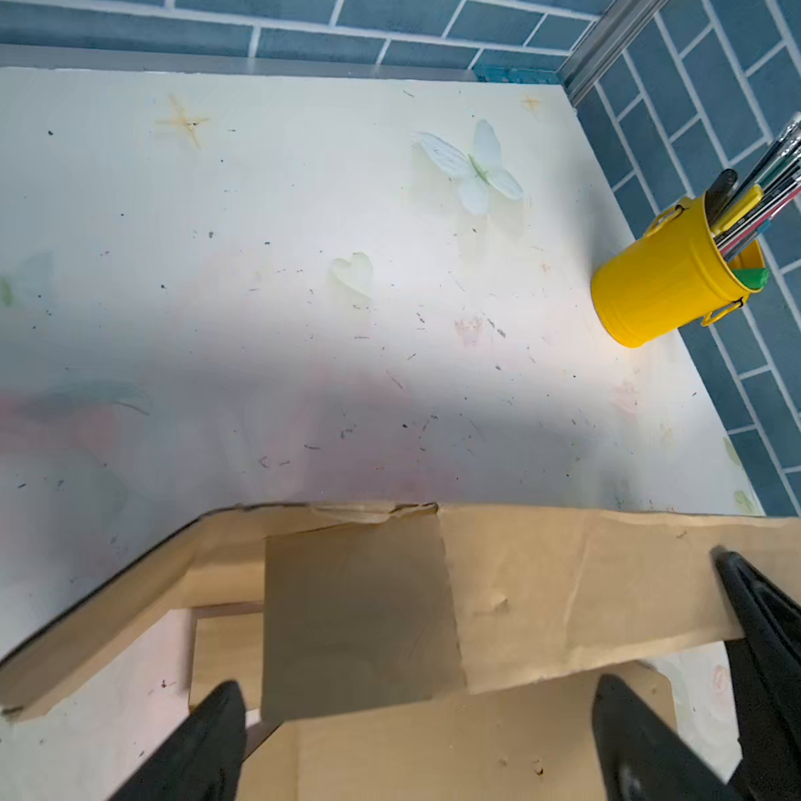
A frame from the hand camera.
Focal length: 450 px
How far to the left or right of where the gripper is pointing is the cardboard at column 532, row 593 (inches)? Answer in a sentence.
The horizontal offset in the image from the tool tip to the cardboard at column 532, row 593 is 1.5 in to the right.
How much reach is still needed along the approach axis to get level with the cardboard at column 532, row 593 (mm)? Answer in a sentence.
Looking down the gripper's axis, the fingertips are behind the cardboard at column 532, row 593 by 40 mm.
